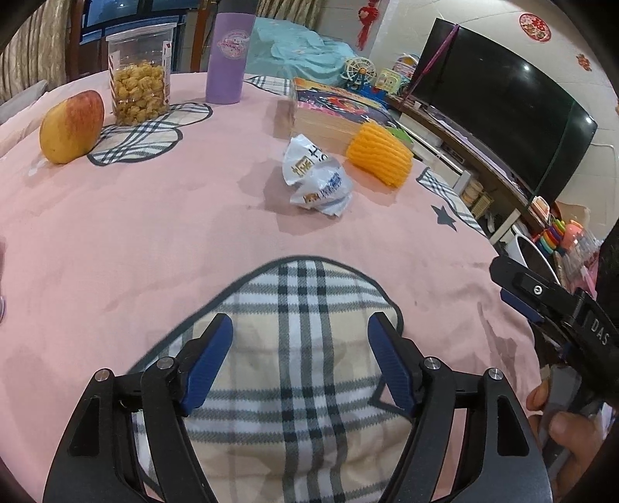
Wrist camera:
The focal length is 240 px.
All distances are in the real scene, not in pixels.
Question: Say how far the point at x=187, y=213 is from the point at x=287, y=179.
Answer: ~8.0 cm

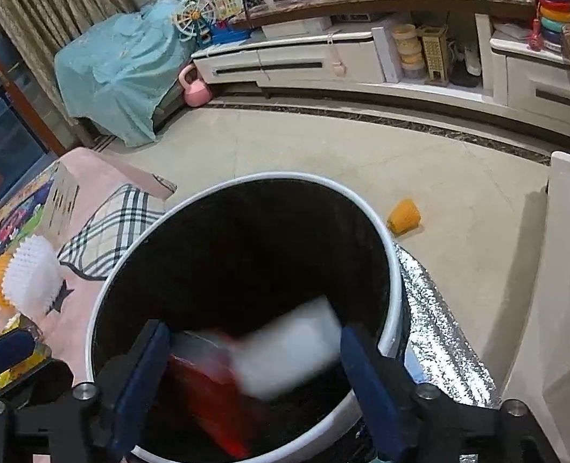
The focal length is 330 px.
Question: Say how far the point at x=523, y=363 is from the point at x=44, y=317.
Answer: ~68.7 cm

